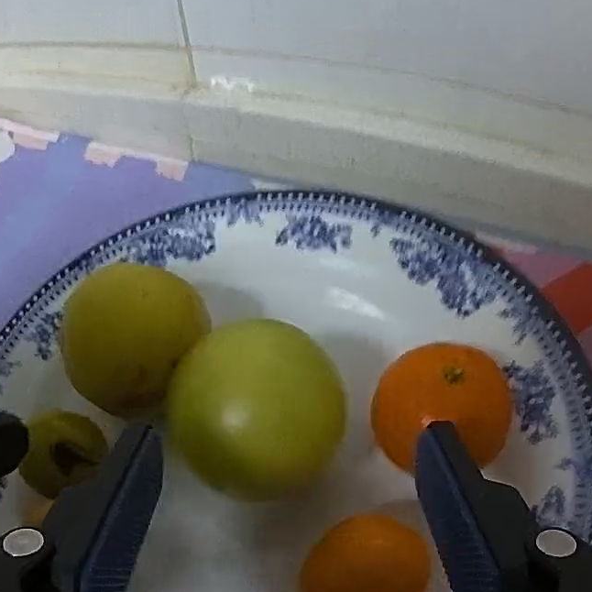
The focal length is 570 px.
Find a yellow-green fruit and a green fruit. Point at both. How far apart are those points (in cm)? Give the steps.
Yellow-green fruit: pixel (63, 445), depth ≈ 15.7 cm
Green fruit: pixel (257, 400), depth ≈ 13.5 cm
Gap in the image plane ≈ 6.4 cm
Depth gap = 15.7 − 13.5 = 2.2 cm
Straight-line distance = √(gap in the image plane² + depth gap²) = √(6.4² + 2.2²) = 6.8 cm
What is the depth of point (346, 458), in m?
0.17
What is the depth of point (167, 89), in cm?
24.5
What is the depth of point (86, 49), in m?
0.26
